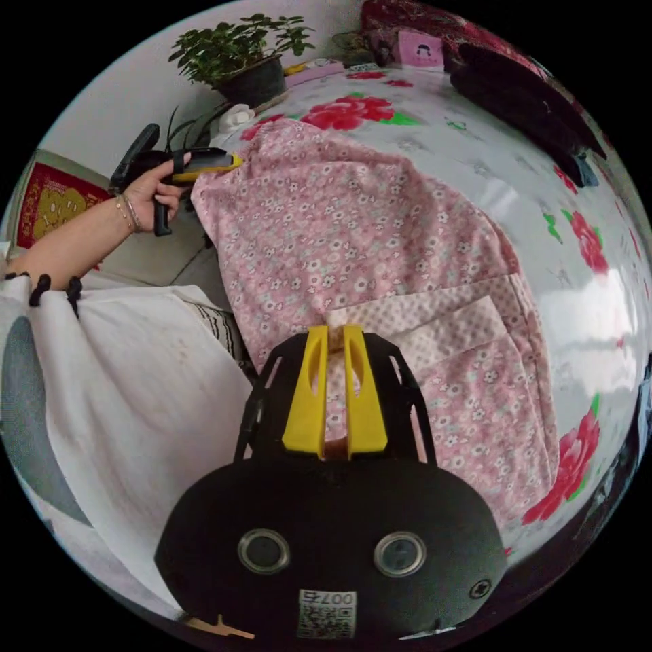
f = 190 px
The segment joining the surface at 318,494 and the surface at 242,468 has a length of 2.4 cm.
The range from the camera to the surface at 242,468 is 4.7 cm.
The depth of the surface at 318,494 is 4.1 cm.
